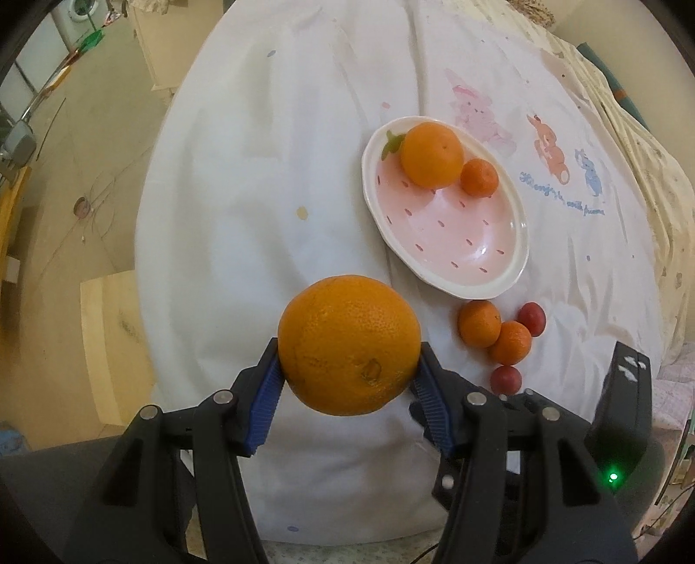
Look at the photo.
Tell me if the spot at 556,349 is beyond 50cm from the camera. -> no
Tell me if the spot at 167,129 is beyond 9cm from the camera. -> yes
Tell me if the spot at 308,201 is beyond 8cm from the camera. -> yes
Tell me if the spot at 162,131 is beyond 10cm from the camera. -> yes
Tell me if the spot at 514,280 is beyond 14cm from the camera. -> yes
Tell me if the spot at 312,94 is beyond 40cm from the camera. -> no
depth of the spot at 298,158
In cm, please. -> 18.8cm
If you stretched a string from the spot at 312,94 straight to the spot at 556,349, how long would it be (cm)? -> 38.9cm
